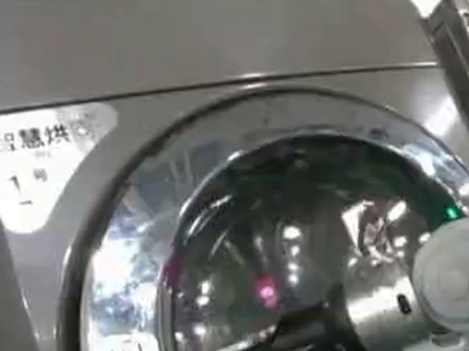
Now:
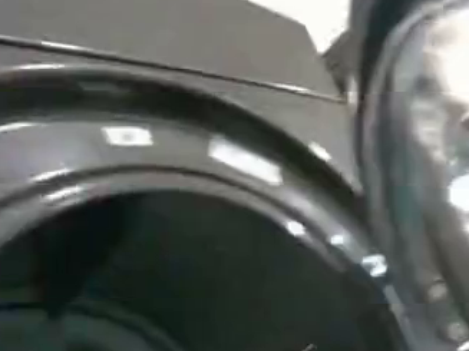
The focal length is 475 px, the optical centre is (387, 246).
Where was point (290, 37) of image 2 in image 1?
[396, 14]
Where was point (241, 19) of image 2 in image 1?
[350, 13]
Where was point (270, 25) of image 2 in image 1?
[375, 9]
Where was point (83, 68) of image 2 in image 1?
[240, 92]
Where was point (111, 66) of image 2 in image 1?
[256, 86]
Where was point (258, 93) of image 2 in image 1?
[362, 77]
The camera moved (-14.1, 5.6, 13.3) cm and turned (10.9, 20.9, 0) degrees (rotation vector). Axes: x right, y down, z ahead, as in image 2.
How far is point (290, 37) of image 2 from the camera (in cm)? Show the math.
Match in image 1: (396, 14)
Lens distortion: small
With the camera's turn undone = (396, 14) rotated by (-10.9, -20.9, 0) degrees = (221, 108)
Parallax in y = 108 - 37 = 71 px
Pixels from centre = 108 - 246 = -138 px
Depth = (focal length * move down - pixels from centre * move ahead) / parallax = (475 * 5.6 - (-138) * 13.3) / 71 = (2660 - (-1835.4)) / 71 = 4495.4 / 71 = 63.3 cm
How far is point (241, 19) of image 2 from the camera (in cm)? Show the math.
Match in image 1: (350, 13)
Lens distortion: small
With the camera's turn undone = (350, 13) rotated by (-10.9, -20.9, 0) degrees = (172, 101)
Parallax in y = 101 - 19 = 82 px
Pixels from centre = 101 - 246 = -145 px
Depth = (focal length * move down - pixels from centre * move ahead) / parallax = (475 * 5.6 - (-145) * 13.3) / 82 = (2660 - (-1928.5)) / 82 = 4588.5 / 82 = 56.0 cm
